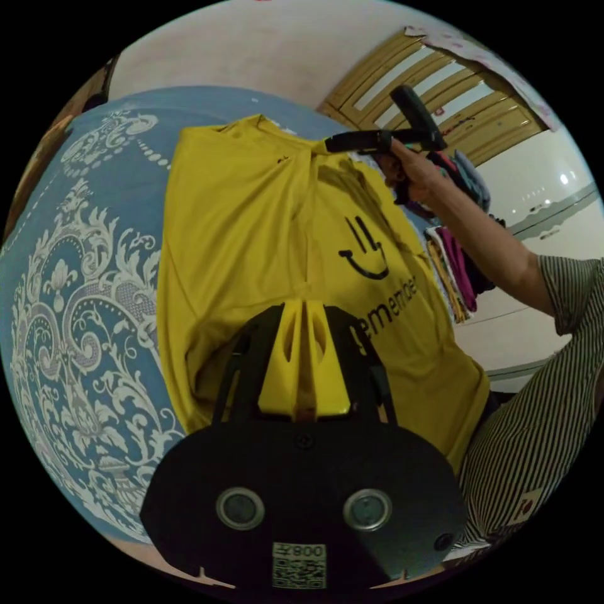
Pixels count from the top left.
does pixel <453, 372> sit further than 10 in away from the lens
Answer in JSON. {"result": true}
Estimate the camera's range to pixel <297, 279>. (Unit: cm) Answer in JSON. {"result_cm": 26.1}
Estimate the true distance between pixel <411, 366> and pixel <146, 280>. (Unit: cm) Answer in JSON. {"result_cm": 51.4}
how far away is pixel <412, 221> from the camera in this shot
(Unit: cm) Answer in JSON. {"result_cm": 68.3}
